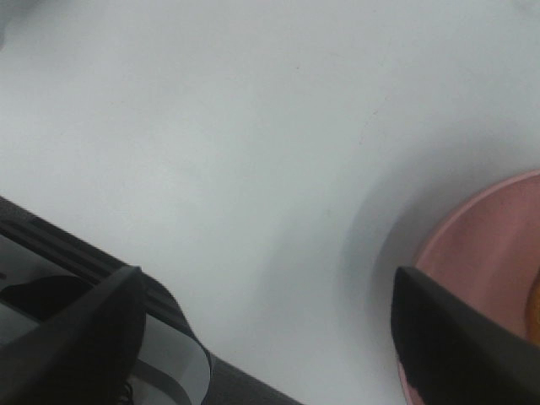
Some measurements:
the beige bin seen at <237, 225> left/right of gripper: not in frame
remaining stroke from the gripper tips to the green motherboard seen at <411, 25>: no green motherboard in view
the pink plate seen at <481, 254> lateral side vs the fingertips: right
